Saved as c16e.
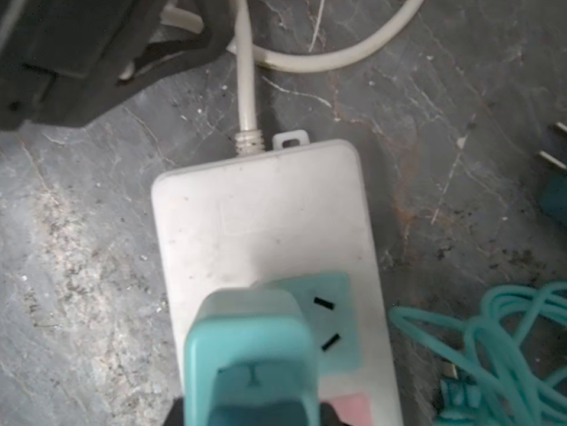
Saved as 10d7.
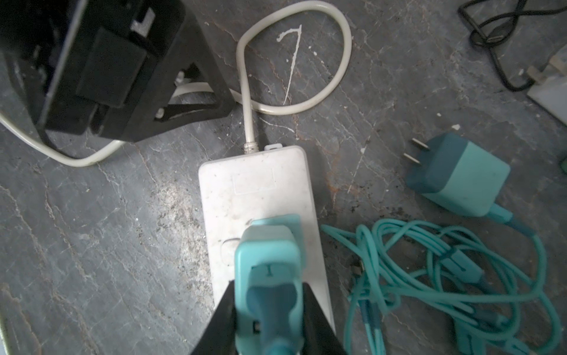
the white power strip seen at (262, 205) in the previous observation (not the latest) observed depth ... 5.7 inches.
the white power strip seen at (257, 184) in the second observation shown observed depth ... 5.5 inches.
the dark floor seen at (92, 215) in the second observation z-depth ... 6.8 inches.
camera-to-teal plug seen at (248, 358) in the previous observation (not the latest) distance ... 3.0 inches.
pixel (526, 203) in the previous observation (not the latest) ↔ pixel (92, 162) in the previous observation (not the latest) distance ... 7.6 inches.
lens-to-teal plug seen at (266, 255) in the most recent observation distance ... 2.9 inches.
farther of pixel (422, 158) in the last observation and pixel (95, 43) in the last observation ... Pixel (422, 158) in the last observation.
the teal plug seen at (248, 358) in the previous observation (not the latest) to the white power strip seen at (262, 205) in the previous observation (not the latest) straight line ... 3.0 inches.
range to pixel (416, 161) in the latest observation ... 6.1 inches.
